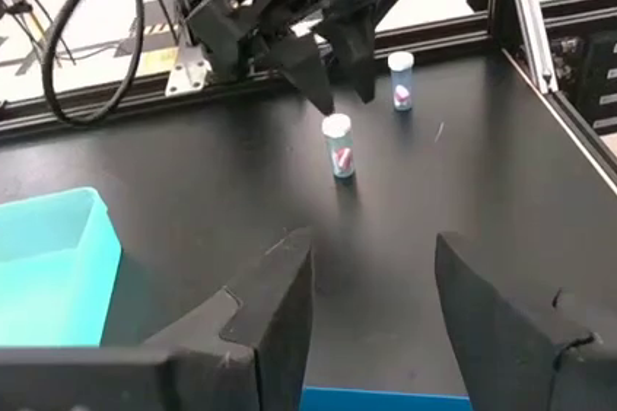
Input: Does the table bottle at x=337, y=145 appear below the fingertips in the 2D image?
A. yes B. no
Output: B. no
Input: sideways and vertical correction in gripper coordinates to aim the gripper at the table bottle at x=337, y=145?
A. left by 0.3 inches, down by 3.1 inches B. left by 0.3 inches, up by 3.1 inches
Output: A. left by 0.3 inches, down by 3.1 inches
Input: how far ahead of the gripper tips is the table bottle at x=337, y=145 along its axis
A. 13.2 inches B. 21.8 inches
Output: A. 13.2 inches
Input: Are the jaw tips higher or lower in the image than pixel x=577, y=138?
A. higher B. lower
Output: B. lower
